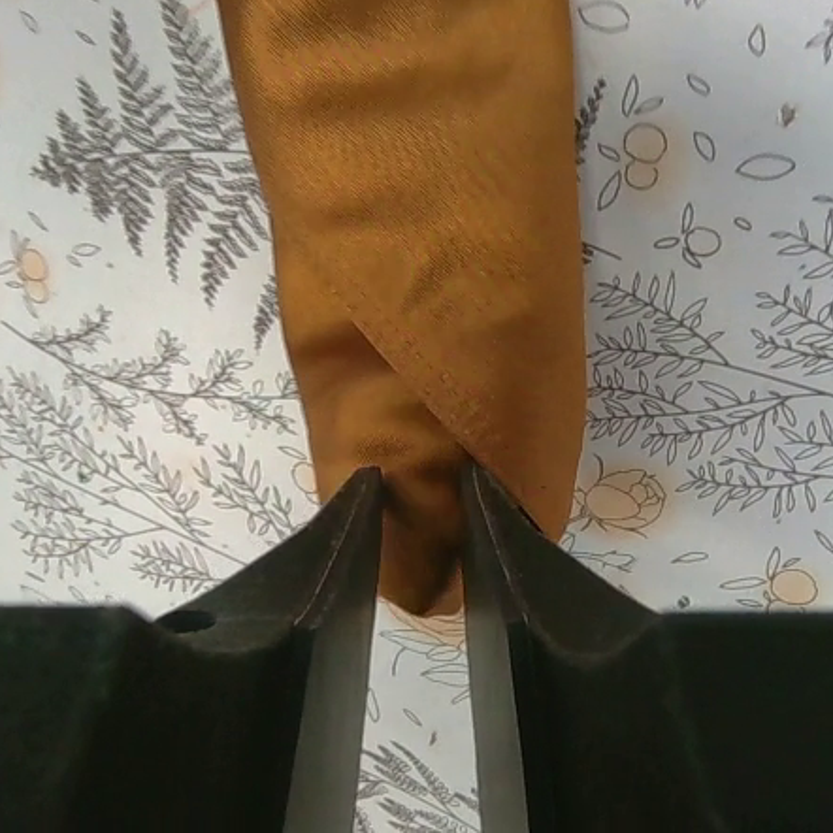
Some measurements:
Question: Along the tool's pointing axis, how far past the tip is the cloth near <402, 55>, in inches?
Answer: 2.2 inches

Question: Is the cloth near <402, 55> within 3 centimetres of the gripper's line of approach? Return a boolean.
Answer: false

